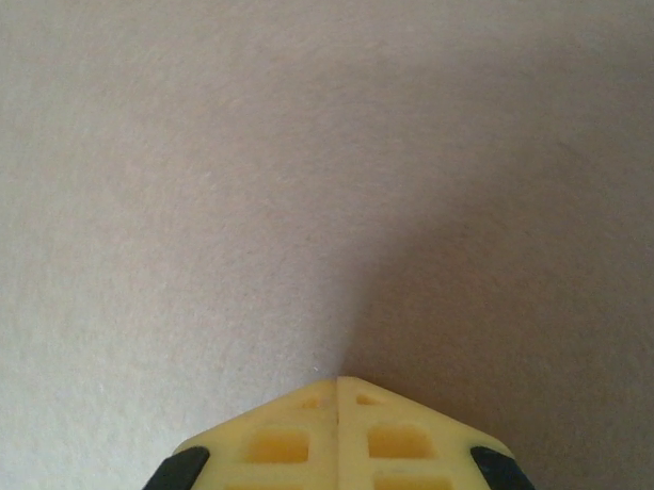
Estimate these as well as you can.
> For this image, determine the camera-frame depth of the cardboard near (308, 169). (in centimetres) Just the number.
9.7
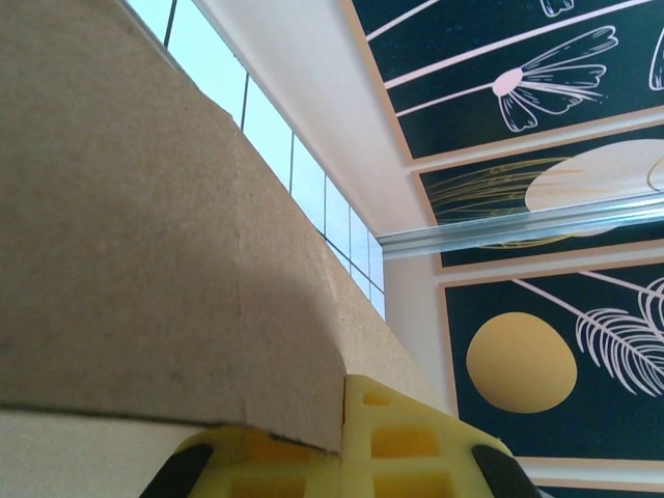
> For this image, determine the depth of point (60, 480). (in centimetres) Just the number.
18.5
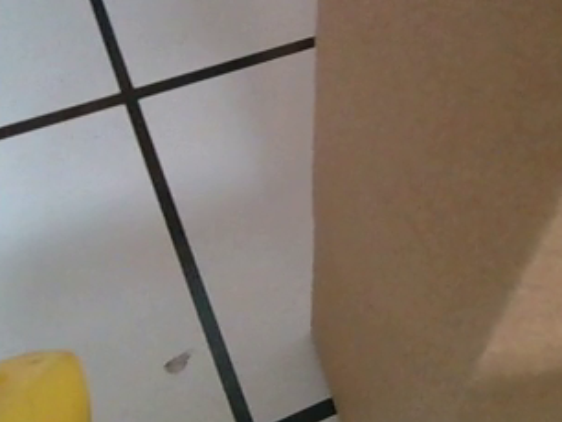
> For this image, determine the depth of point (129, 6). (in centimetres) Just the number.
22.4
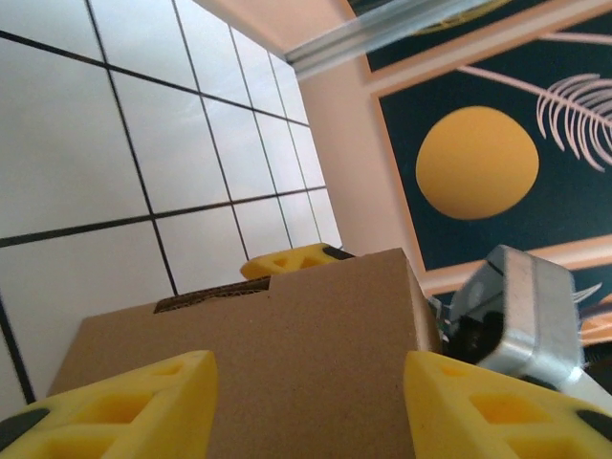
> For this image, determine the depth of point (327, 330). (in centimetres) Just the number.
13.6
